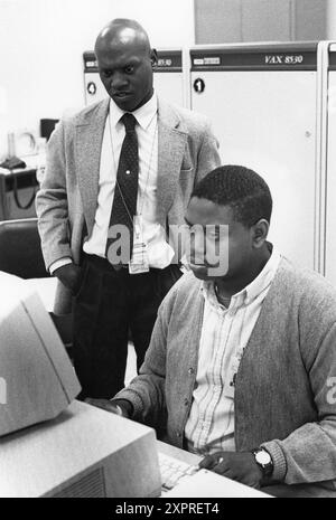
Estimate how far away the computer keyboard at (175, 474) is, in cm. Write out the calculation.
Edges: (164, 453), (164, 492)
Physical span ≈ 6.3 cm
Span in pixels = 492 - 453 = 39 px
Focal length ≈ 710 px
Distance = focal length · physical span / span in pixels = 710 · 6.3 / 39 = 114.7 cm
